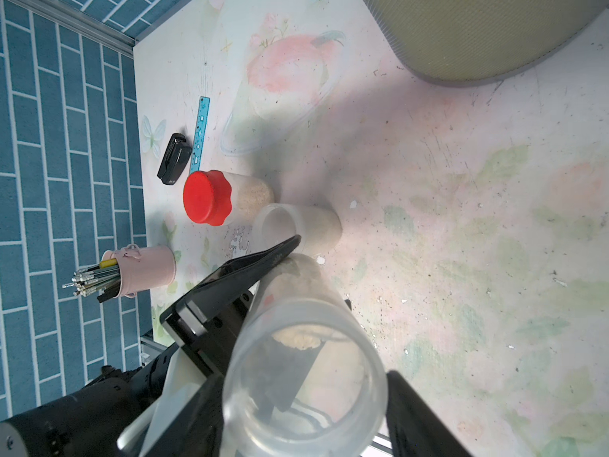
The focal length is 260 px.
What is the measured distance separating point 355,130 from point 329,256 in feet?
0.560

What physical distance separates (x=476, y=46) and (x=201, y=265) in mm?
533

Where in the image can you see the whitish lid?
[304,376]

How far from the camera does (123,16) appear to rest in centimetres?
59.7

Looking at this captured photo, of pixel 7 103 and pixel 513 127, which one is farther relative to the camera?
pixel 7 103

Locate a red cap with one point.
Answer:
(208, 198)

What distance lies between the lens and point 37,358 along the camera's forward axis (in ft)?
1.711

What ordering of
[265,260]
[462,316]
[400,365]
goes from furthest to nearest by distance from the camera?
[400,365]
[462,316]
[265,260]

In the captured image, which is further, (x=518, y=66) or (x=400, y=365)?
(x=400, y=365)

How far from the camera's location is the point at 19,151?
0.507 meters

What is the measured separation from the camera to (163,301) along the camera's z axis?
0.630 m

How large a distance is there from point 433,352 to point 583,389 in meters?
0.132

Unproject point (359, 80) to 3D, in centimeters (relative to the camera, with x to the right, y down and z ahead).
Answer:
(7.5, -18.7, 35.8)

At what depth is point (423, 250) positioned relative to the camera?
0.323 meters

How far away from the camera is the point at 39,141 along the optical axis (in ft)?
1.743

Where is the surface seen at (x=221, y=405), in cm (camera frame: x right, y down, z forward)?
(-2.9, 5.9, 8.8)

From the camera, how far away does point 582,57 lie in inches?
9.85

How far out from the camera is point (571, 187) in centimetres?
25.5

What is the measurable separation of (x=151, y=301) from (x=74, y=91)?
19.39 inches
